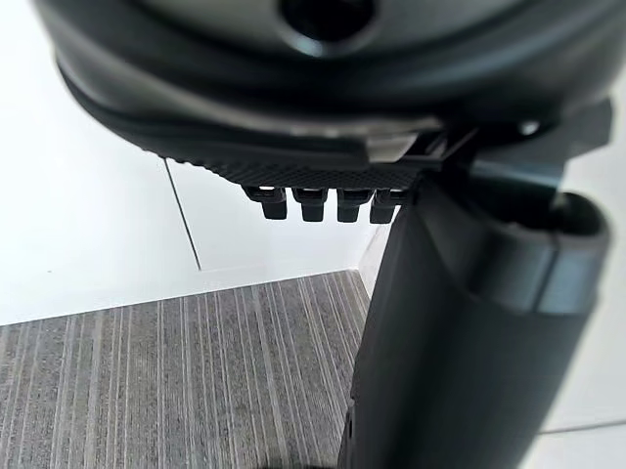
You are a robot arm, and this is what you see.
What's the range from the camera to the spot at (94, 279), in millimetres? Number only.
539

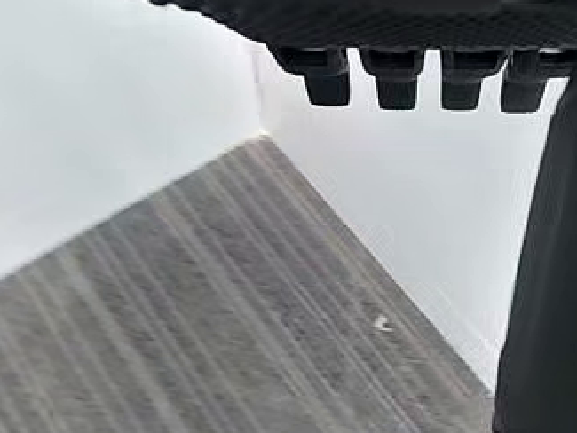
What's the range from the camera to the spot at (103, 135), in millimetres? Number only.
605

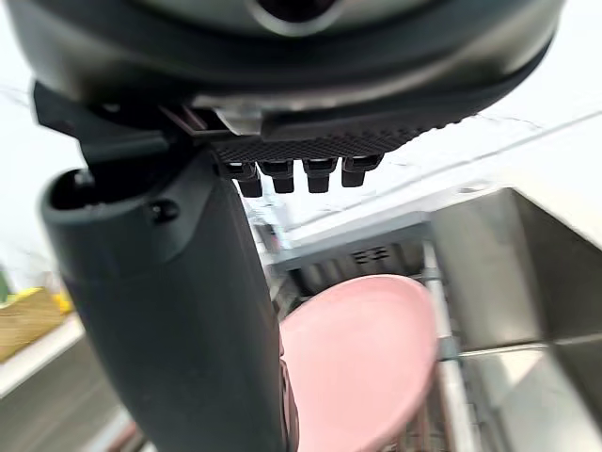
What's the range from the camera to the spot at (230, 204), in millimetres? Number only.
64

